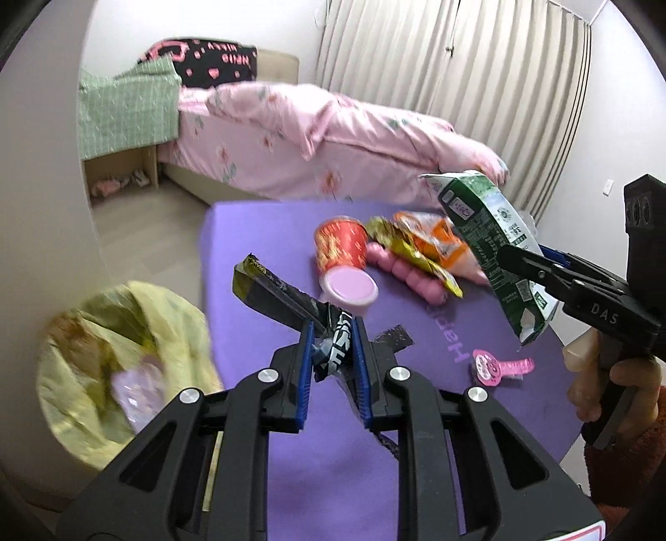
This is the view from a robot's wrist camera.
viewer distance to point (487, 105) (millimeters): 1612
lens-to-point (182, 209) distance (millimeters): 1289
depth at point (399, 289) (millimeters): 350
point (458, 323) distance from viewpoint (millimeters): 317
